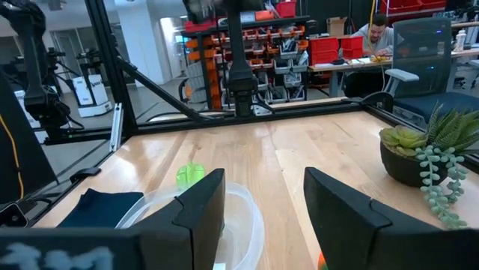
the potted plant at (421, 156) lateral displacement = Right: 24.0 centimeters
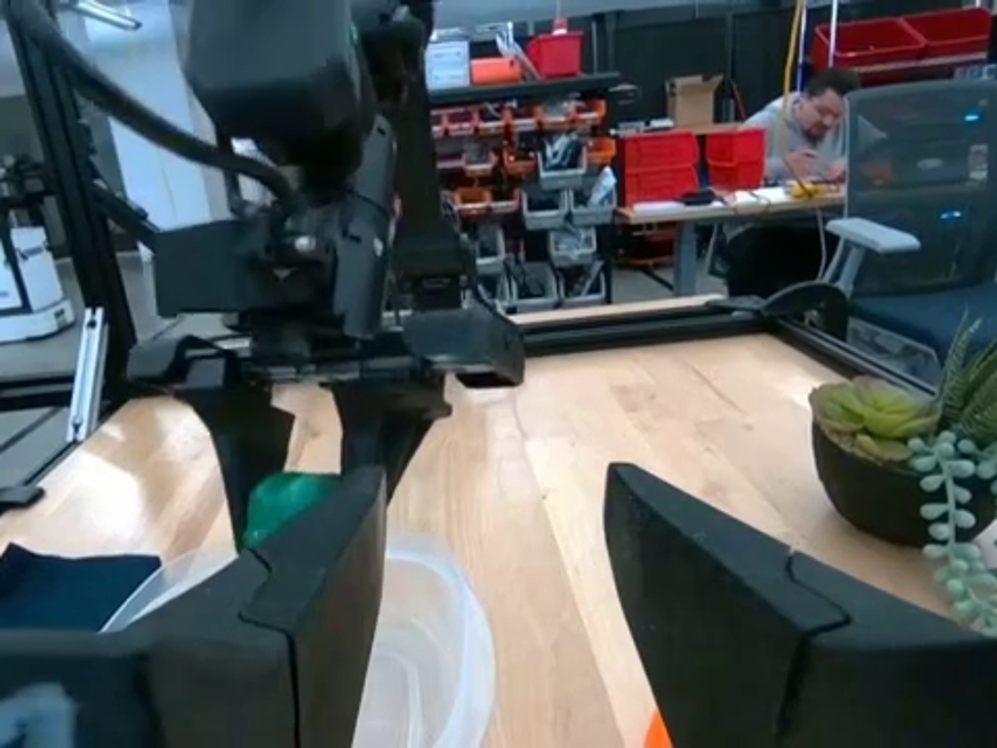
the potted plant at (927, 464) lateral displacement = Right: 24.1 centimeters
